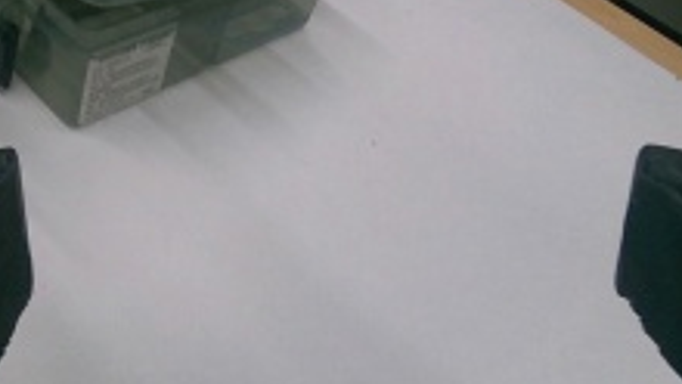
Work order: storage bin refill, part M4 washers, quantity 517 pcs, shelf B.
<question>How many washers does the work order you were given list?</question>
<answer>The work order lists 517 pcs of M4 washers.</answer>
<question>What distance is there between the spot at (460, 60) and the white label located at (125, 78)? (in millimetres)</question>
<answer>Best guess: 174 mm.</answer>
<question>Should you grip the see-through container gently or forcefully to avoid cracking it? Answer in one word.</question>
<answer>Gently</answer>
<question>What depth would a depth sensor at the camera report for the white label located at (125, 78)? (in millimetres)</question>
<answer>Close to 208 mm.</answer>
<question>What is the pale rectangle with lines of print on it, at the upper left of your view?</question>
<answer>It is a printed label stuck on the side of a container.</answer>
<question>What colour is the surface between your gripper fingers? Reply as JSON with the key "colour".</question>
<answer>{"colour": "white"}</answer>
